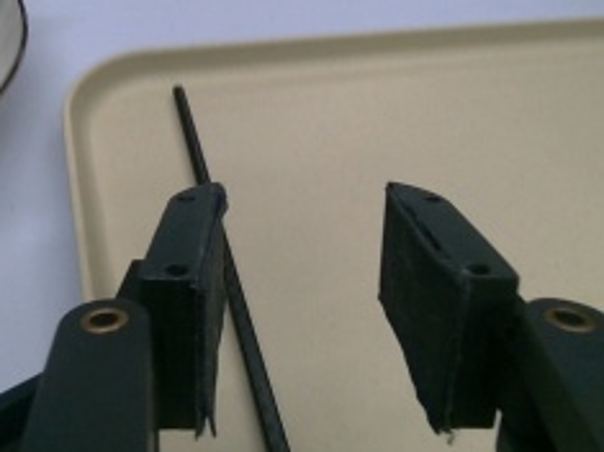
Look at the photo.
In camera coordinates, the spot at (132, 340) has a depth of 3 inches.
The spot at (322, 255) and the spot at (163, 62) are 4 inches apart.
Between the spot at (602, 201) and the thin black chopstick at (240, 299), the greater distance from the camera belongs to the spot at (602, 201).
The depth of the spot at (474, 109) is 10 inches.
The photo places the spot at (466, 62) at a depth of 10 inches.
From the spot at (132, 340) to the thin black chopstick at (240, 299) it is 4 inches.
